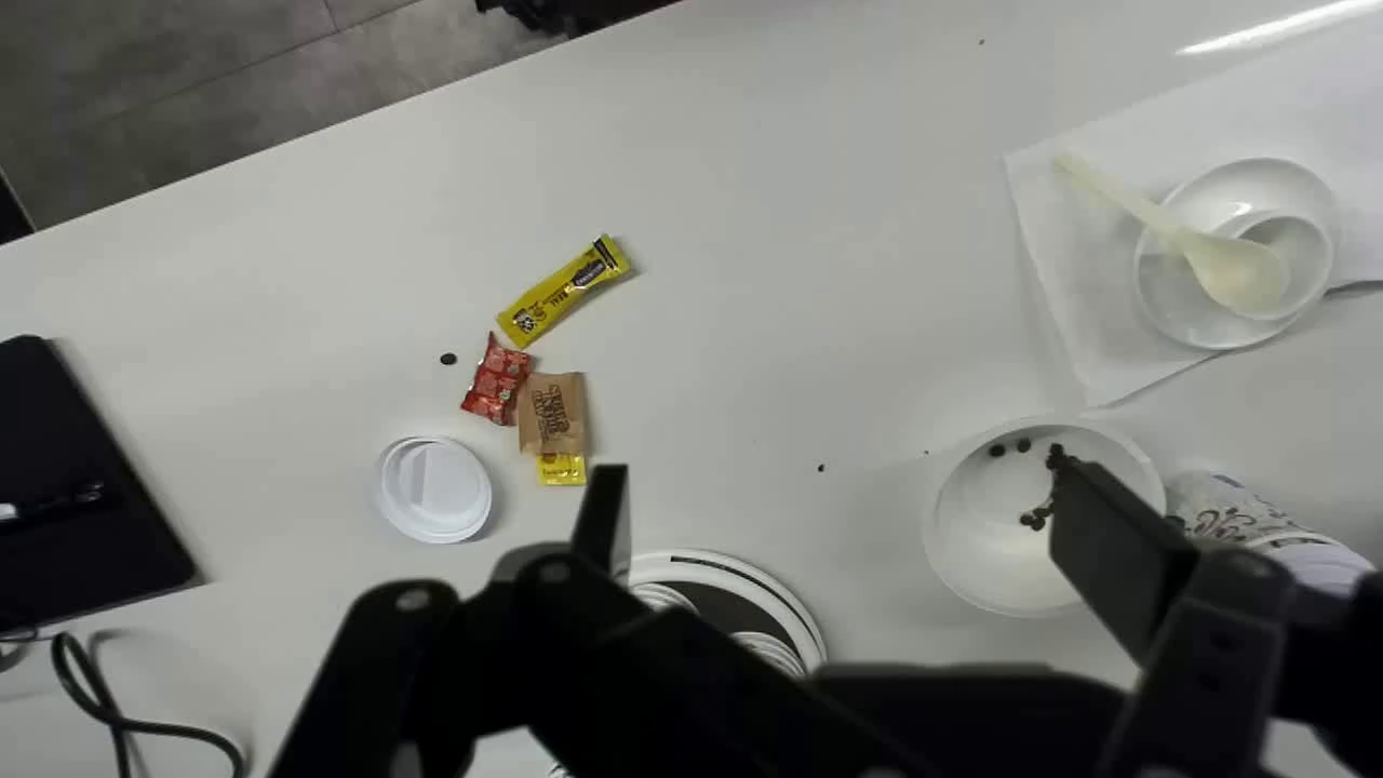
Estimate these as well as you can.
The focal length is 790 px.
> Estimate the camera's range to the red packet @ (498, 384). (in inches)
The depth is 22.7 inches.
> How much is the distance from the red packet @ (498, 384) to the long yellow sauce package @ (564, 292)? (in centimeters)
Estimated: 8.8 centimeters.
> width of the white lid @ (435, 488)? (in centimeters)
That'd be about 9.1 centimeters.
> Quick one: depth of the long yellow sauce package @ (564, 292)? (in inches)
Its depth is about 21.5 inches.
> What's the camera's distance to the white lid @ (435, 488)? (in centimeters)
That's 62.2 centimeters.
